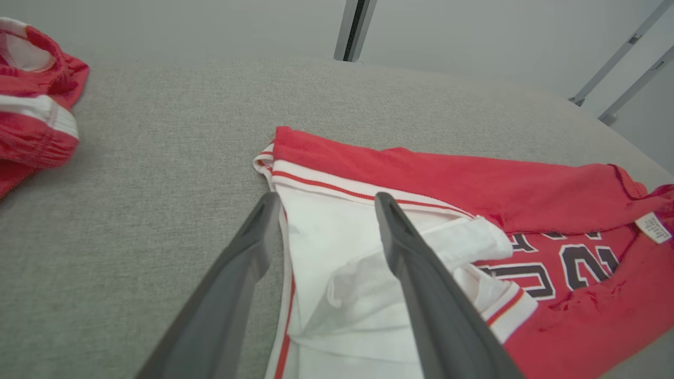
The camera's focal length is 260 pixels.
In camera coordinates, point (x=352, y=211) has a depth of 17.2 cm.
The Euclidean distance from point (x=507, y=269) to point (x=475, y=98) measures 28.0 cm.
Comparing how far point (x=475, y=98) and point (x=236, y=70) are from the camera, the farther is point (x=475, y=98).
